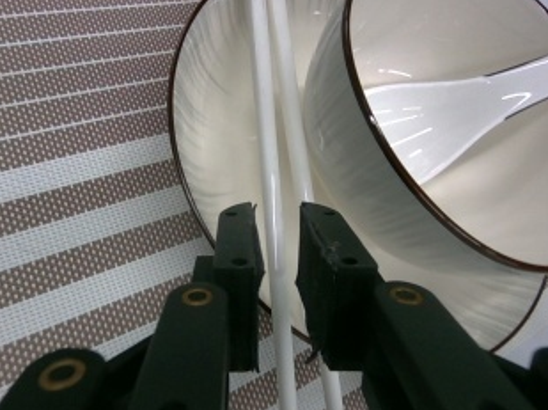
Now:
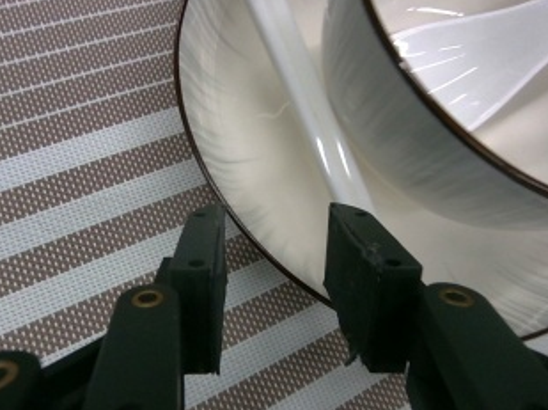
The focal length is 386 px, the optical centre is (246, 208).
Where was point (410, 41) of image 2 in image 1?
[379, 97]
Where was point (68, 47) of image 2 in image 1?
[69, 68]
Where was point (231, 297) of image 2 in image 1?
hidden
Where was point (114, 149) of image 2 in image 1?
[107, 170]
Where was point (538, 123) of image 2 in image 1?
[478, 177]
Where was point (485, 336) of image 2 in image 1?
on the gripper
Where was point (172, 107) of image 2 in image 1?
[165, 133]
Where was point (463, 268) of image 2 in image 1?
hidden
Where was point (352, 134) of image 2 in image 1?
[324, 181]
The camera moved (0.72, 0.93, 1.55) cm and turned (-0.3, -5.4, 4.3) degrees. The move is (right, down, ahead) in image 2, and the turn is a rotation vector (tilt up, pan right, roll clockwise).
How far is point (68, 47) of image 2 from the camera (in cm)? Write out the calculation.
In image 1: (69, 68)
Lens distortion: small
With the camera's turn undone = (69, 68) rotated by (0.3, 5.4, -4.3) degrees = (101, 83)
Shift in y = 83 − 47 = 36 px
Pixels from centre = 83 − 208 = -125 px
Depth = (focal length × move down − pixels from centre × move ahead) ÷ shift = (386 × 0.93 − (-125) × 1.55) ÷ 36 = (358.98 − (-193.75)) ÷ 36 = 552.73 ÷ 36 = 15.4 cm
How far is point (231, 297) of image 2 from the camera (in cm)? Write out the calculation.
In image 1: hidden, so can't triangulate
Depth ≈ 13.4 cm
